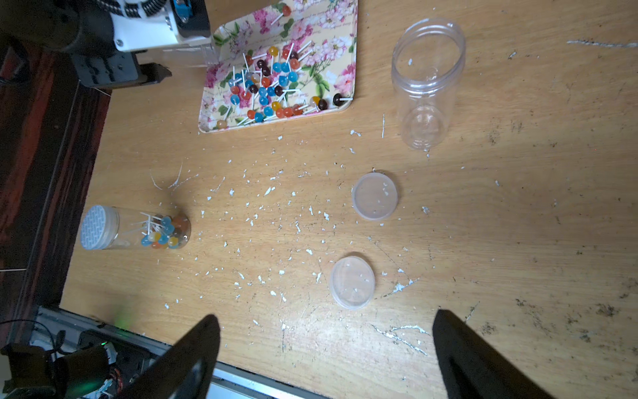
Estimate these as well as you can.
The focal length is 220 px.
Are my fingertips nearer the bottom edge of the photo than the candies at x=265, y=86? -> yes
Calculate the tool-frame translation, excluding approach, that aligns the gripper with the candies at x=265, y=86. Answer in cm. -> left: 10.1 centimeters, then up: 7.7 centimeters
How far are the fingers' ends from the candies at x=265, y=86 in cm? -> about 37.3 centimeters
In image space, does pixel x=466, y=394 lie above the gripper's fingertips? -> no
